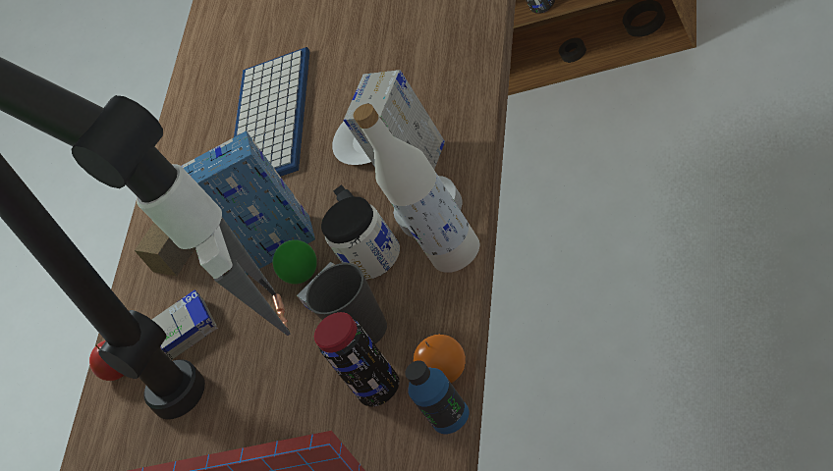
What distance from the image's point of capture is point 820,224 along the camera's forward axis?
3.145 meters

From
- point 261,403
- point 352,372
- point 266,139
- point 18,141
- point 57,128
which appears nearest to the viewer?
point 57,128

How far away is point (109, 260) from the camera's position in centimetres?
408.8

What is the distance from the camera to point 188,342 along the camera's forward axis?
2.453 m

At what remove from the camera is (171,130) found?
2861 millimetres

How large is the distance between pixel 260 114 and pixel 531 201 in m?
0.964

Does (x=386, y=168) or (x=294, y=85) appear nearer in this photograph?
(x=386, y=168)

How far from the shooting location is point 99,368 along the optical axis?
2448 millimetres

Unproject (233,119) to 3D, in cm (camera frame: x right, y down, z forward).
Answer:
(-31.9, -20.3, 280.1)

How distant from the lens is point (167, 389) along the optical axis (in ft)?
7.703

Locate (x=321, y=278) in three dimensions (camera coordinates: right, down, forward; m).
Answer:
(-0.134, 0.061, 2.279)

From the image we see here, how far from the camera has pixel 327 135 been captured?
8.699ft

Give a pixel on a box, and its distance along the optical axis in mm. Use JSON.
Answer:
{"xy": [185, 324], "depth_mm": 2454}

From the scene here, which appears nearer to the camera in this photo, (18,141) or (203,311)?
(203,311)

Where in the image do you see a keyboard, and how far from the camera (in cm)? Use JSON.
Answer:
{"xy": [275, 108], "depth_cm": 273.6}

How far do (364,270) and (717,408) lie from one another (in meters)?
0.920

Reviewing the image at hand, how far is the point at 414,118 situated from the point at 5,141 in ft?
8.368

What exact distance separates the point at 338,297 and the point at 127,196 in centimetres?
204.8

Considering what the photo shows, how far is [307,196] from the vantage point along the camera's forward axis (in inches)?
101.22
